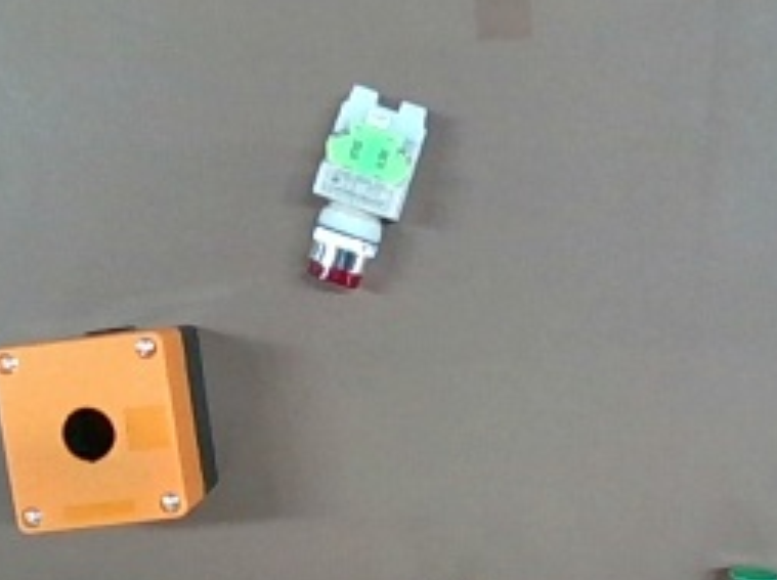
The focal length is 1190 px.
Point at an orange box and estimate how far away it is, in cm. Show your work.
Position in the image: (102, 412)
Endpoints: (4, 444), (208, 415)
Size in pixels = √((208 − 4)² + (444 − 415)²) = 206 px
Physical size ≈ 8.4 cm
Depth = focal length × physical size ÷ size in pixels = 1190 × 8.4 ÷ 206 = 48.5 cm
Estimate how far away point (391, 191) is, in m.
0.503
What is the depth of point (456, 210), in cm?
53.0
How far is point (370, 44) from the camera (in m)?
0.520
